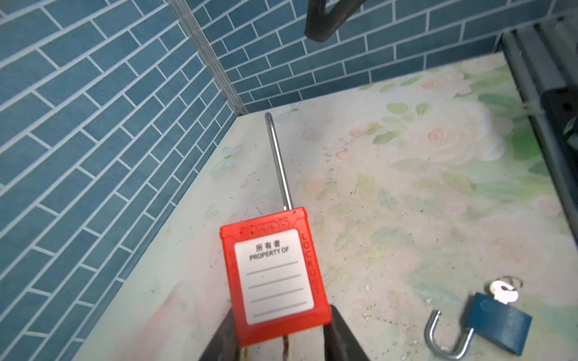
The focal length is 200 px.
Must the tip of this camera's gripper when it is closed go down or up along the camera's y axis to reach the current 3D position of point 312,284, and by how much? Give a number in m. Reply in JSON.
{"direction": "up", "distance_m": 0.018}

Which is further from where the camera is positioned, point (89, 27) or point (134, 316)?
point (89, 27)

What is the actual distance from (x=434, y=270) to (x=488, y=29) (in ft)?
1.68

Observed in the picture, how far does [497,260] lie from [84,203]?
702 millimetres

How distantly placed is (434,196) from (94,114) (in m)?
0.67

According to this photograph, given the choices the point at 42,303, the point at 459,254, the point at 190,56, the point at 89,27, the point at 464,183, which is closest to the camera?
the point at 459,254

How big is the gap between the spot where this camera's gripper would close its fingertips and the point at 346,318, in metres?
0.20

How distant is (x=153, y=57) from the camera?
0.55m

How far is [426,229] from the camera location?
26.8cm

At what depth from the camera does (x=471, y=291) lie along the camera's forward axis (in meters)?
0.22

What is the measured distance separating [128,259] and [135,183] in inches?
7.09

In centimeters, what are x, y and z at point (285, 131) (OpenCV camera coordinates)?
(1.0, -16.8, 55.9)

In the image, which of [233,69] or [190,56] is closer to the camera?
[190,56]

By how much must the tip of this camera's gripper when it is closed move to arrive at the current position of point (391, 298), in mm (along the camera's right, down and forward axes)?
(133, 62, 148)

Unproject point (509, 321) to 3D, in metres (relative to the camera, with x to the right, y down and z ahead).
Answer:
(0.207, 0.104, 0.182)

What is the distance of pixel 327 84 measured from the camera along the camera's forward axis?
0.62 meters

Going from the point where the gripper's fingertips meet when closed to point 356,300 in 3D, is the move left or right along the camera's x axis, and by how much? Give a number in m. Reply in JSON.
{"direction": "right", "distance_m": 0.096}

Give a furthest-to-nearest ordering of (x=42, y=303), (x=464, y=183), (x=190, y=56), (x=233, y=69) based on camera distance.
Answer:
(x=233, y=69), (x=190, y=56), (x=42, y=303), (x=464, y=183)

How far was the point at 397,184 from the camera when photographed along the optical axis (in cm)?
32.4

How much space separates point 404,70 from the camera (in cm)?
52.3

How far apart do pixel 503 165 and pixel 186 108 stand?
2.383ft

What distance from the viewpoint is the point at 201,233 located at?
1.510ft

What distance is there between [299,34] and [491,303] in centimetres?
63.0

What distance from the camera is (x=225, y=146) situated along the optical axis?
667mm

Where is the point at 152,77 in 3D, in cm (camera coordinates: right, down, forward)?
(-34.7, -30.3, 54.7)

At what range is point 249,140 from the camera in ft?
2.02
